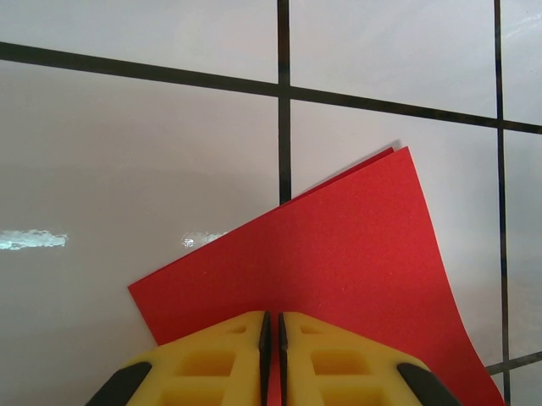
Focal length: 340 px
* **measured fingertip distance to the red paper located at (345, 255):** 3 centimeters
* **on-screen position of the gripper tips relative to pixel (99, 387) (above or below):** above
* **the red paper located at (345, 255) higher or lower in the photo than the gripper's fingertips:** higher
